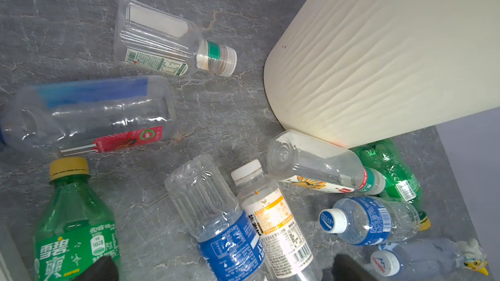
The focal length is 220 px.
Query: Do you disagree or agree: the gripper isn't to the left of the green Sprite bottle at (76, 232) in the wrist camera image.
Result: agree
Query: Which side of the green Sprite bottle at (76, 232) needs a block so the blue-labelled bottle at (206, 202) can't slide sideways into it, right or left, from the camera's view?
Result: right
